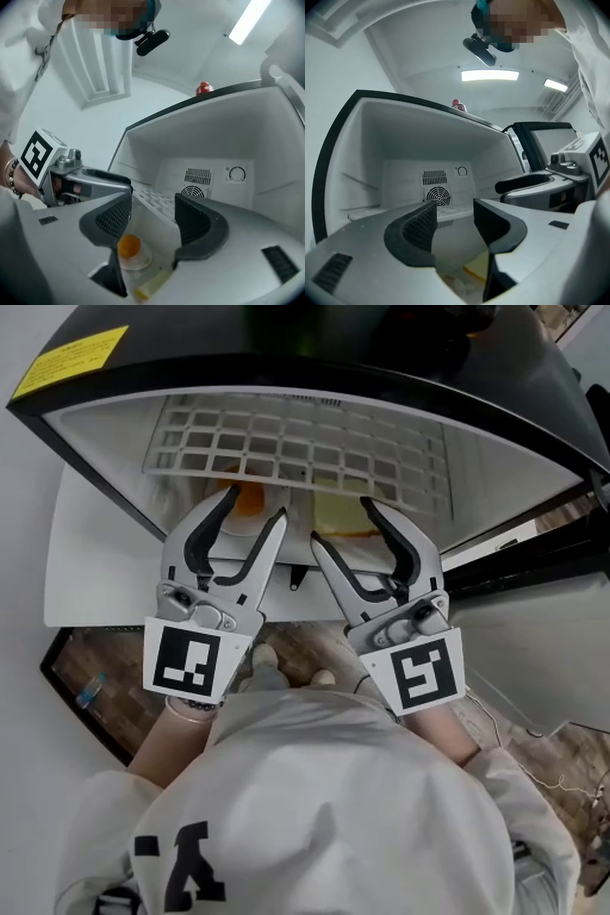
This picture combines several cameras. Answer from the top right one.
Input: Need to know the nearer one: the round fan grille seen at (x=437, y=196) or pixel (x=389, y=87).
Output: That would be the round fan grille seen at (x=437, y=196).
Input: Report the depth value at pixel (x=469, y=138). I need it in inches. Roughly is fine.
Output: The camera is 10 in from pixel (x=469, y=138).
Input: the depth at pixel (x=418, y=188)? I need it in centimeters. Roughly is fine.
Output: Pixel (x=418, y=188) sits about 27 cm away.
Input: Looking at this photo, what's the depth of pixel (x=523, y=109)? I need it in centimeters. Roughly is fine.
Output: Its depth is about 315 cm.
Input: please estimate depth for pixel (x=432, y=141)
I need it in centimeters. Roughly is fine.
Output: 23 cm from the camera.
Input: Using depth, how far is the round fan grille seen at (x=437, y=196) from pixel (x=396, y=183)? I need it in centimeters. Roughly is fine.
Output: Close to 14 cm.
